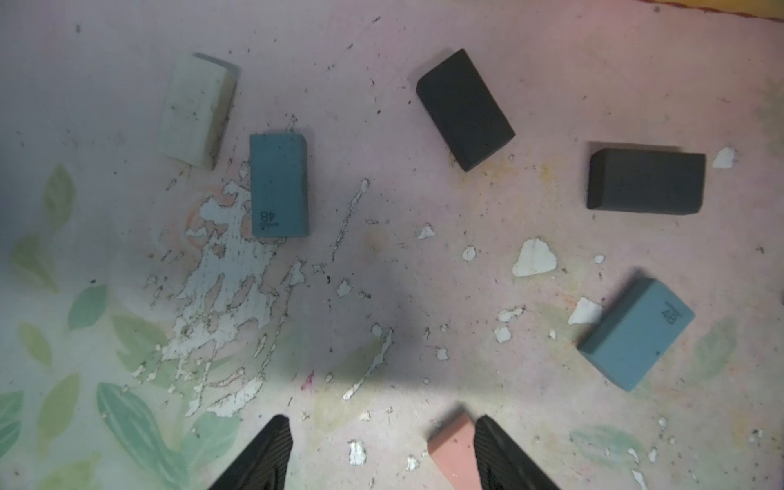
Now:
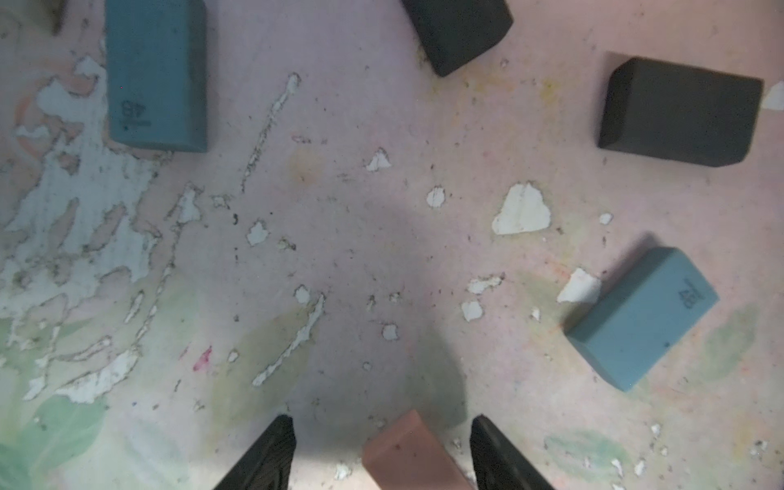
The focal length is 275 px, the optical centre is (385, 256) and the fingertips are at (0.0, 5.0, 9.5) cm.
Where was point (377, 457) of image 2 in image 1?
[439, 449]
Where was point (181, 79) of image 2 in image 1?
[297, 194]
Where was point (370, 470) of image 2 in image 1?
[435, 461]
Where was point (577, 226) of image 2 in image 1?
[578, 266]
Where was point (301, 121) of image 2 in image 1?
[371, 210]
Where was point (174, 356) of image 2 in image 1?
[288, 379]
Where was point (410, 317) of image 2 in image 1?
[456, 342]
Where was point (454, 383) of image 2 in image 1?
[493, 391]
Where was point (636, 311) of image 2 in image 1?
[630, 328]
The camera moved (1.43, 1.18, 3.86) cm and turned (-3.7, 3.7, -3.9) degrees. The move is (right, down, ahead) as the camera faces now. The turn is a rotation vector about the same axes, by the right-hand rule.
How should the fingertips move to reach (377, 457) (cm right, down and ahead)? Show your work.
In image 1: (439, 449)
Lens distortion: small
Without the rotation = (439, 449) rotated by (3.7, -3.7, 3.9) degrees = (407, 425)
Disparity in y = 425 - 457 = -32 px
Pixels from centre = 425 - 256 = 169 px
Depth = (focal length * move down - pixels from centre * move ahead) / disparity = (275 * 1.18 - 169 * 3.86) / (-32) = (324.5 - 652.34) / (-32) = -327.84 / (-32) = 10.2 cm
Right of the camera ~ -0.3 cm
Down from the camera ~ 7.0 cm
Offset = (right, down, depth) - fingertips = (-0.3, 7.0, 10.2) - (0.0, 5.0, 9.5) = (-0.3, 2.0, 0.7) cm
Would the fingertips close on that exact spot? no
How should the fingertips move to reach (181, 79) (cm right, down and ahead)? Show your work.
In image 1: (297, 194)
Lens distortion: small
Without the rotation = (297, 194) rotated by (3.7, -3.7, 3.9) degrees = (280, 167)
Disparity in x = 280 - 181 = 99 px
Pixels from centre = 280 - 385 = -105 px
Depth = (focal length * move right - pixels from centre * move ahead) / disparity = (275 * 1.43 - (-105) * 3.86) / 99 = (393.25 - (-405.3)) / 99 = 798.55 / 99 = 8.1 cm
Right of the camera ~ -6.0 cm
Down from the camera ~ -4.9 cm
Offset = (right, down, depth) - fingertips = (-6.0, -4.9, 8.1) - (0.0, 5.0, 9.5) = (-6.0, -9.9, -1.4) cm
Would the fingertips close on that exact spot? no
